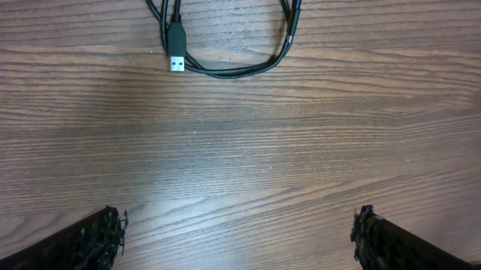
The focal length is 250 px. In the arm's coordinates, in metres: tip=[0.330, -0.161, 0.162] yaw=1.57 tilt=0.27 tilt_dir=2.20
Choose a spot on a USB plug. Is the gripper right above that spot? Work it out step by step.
USB plug: at (176, 34)
Where the gripper would land: (205, 119)
Offset right in the image ≈ -0.024 m
Offset up in the image ≈ 0.080 m
Image right, in the arm's axes = (cos(yaw), sin(yaw)) = (cos(1.57), sin(1.57)) = (0.001, 1.000)
Image up, in the arm's axes = (-sin(yaw), cos(yaw)) = (-1.000, 0.001)
Move = offset right × image right + offset up × image up = -0.024 × (0.001, 1.000) + 0.080 × (-1.000, 0.001) = (-0.080, -0.024) m
New position = tip + move = (0.330, -0.161) + (-0.080, -0.024) = (0.250, -0.185) m
Distance to move = √((-0.080)² + (-0.024)²) = 0.084 m
Lined up (within 0.02 m)? 0.084 ≥ 0.02, so no
